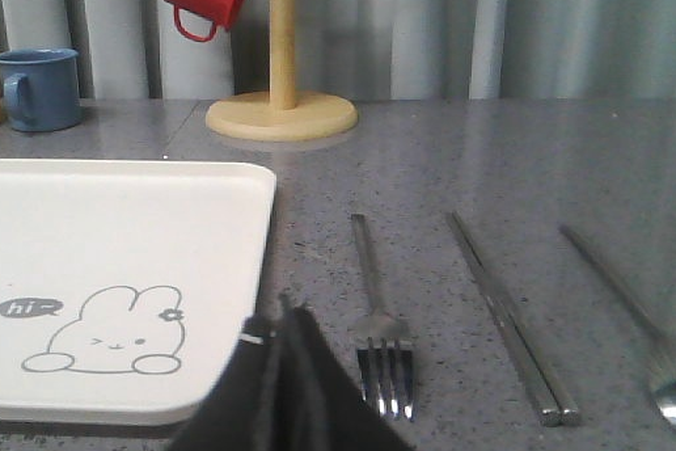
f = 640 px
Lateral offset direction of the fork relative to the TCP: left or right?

right

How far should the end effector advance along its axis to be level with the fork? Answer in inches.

5.6

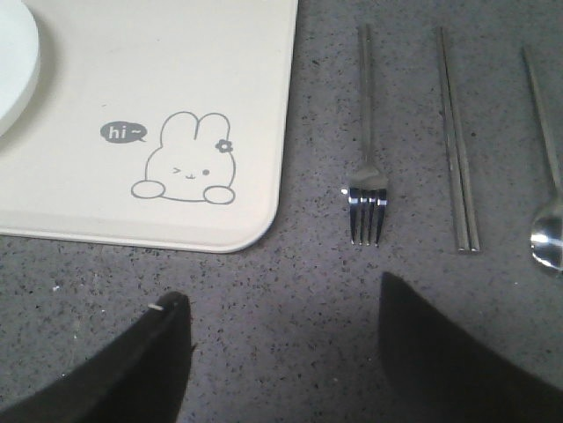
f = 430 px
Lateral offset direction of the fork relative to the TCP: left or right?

right

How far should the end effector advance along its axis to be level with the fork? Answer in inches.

6.9

